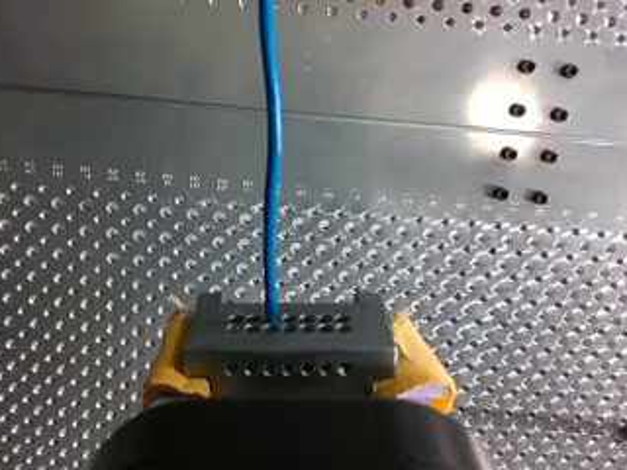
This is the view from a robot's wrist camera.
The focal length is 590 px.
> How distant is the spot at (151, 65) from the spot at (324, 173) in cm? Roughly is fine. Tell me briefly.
~14 cm
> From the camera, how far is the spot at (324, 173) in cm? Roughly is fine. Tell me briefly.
About 44 cm.
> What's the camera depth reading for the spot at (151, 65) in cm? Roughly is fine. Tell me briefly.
Roughly 41 cm from the viewpoint.
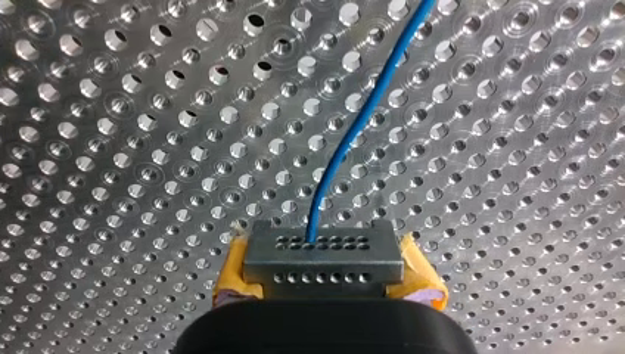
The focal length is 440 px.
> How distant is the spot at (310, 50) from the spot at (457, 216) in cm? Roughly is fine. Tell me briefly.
~13 cm
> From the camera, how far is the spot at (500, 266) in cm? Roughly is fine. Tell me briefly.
About 28 cm.
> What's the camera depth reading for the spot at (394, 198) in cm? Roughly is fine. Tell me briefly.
Roughly 25 cm from the viewpoint.
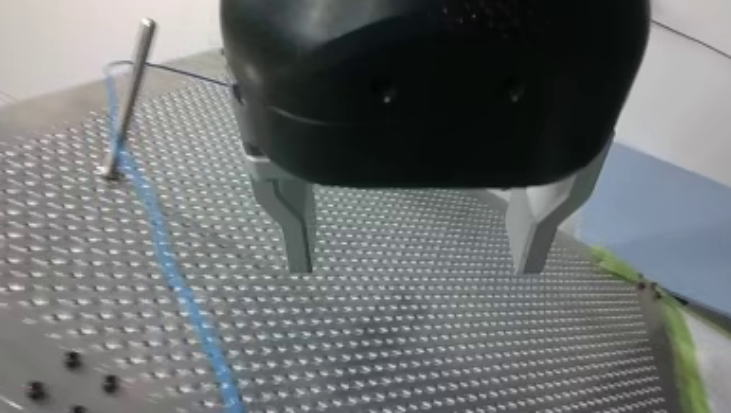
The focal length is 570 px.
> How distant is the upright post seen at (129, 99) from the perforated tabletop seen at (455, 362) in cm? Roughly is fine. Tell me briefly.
~38 cm
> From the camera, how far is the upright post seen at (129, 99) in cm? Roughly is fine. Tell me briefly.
About 51 cm.
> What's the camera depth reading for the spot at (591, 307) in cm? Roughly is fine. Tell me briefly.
Roughly 77 cm from the viewpoint.
